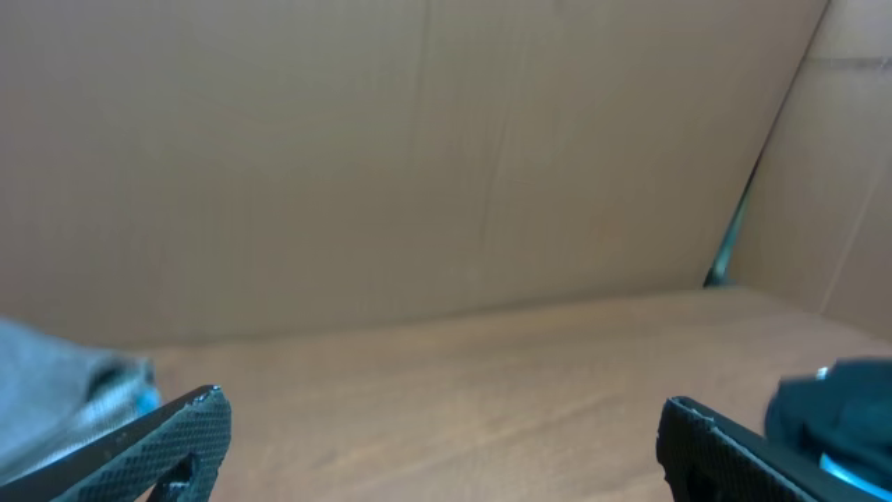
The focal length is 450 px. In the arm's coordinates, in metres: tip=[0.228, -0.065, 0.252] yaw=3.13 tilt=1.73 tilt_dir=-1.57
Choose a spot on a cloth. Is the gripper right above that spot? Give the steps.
Cloth: pixel (78, 391)
Where the gripper would land: below the image
Gap right in the image ≈ -0.258 m
Gap up in the image ≈ 0.206 m
Image right, in the arm's axes = (cos(yaw), sin(yaw)) = (cos(3.13), sin(3.13)) = (-1.000, 0.012)
Image up, in the arm's axes = (-sin(yaw), cos(yaw)) = (-0.012, -1.000)
Move = gap right · image right + gap up · image up = -0.258 · (-1.000, 0.012) + 0.206 · (-0.012, -1.000) = (0.256, -0.209) m
Goal = tip + move = (0.228, -0.065) + (0.256, -0.209) = (0.484, -0.274) m
Distance to move = √(0.256² + (-0.209)²) = 0.330 m
Lined up (within 0.02 m)? 0.330 ≥ 0.02, so no
